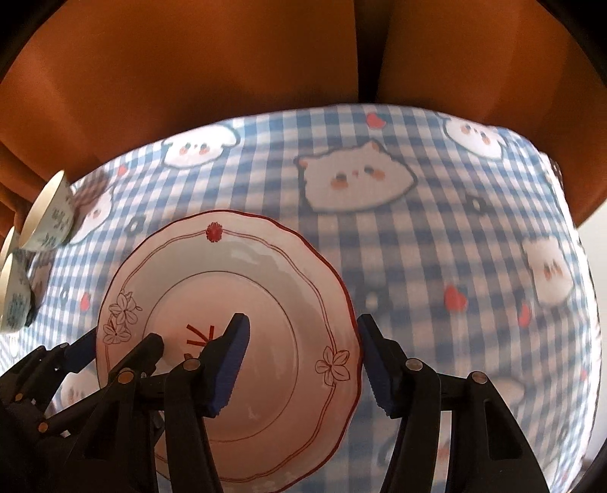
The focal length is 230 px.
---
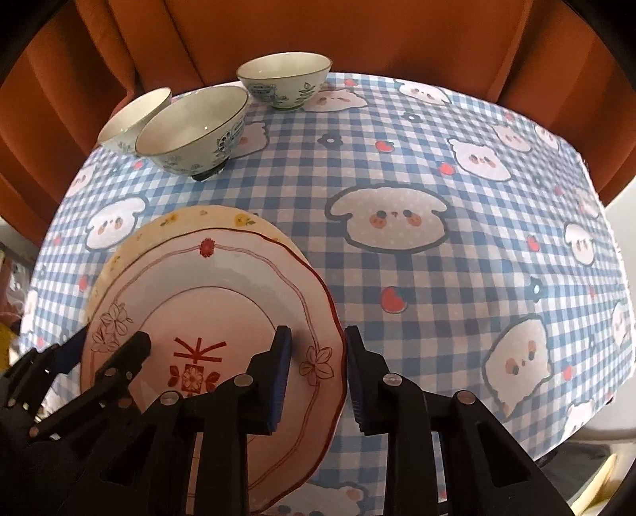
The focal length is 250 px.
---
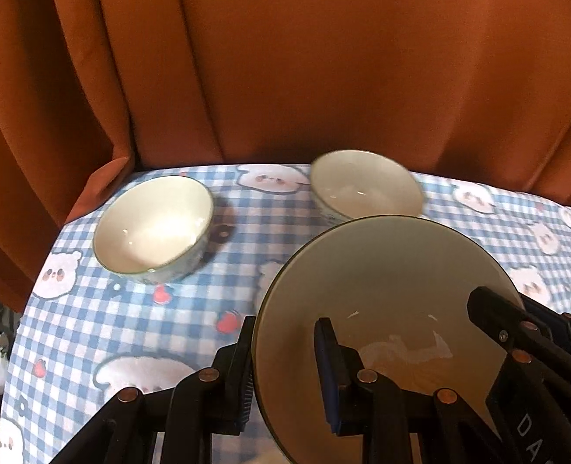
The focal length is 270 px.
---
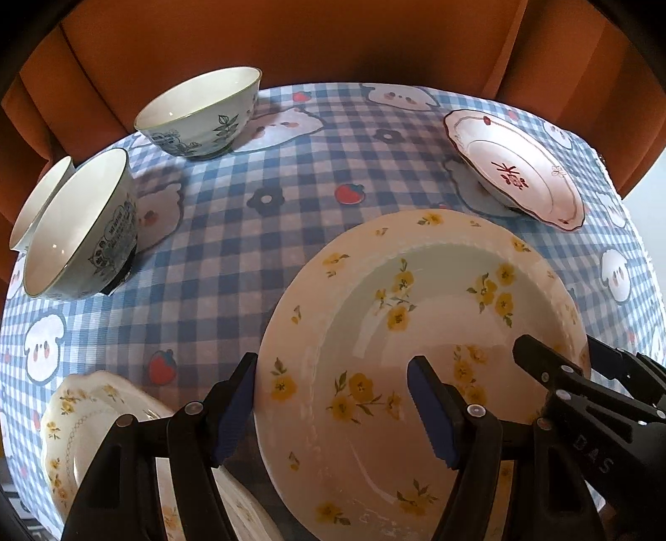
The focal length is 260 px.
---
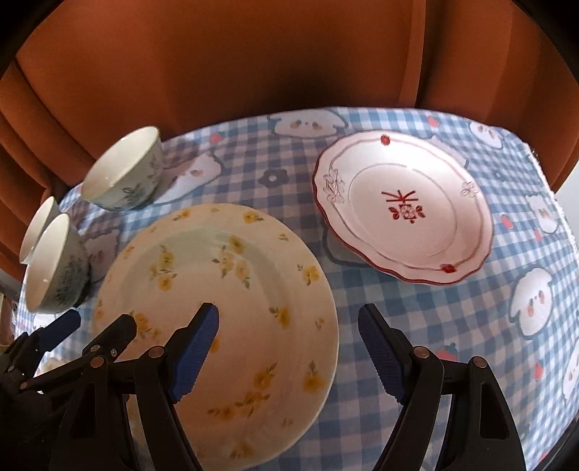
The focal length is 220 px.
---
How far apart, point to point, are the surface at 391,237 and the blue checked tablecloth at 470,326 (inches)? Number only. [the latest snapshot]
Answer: 4.3
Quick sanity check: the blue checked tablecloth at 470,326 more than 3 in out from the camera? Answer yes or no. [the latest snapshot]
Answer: Yes.
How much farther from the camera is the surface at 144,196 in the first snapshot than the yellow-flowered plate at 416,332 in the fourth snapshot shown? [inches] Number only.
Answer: 3.0
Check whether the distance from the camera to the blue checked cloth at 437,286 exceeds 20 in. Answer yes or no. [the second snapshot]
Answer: No.
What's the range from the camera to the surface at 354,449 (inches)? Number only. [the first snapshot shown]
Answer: 4.1
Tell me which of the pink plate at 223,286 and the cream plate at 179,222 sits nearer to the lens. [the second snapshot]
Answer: pink plate
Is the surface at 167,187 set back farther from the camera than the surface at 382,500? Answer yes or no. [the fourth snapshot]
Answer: Yes.
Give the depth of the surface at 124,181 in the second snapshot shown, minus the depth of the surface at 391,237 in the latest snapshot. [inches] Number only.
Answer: 2.9
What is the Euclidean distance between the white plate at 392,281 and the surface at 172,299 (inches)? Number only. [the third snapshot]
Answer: 8.5
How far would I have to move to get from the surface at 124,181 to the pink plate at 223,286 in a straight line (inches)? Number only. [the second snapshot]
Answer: 11.0
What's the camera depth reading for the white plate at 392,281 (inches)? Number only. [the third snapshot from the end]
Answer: 4.9
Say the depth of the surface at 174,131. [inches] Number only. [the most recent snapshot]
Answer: 11.7
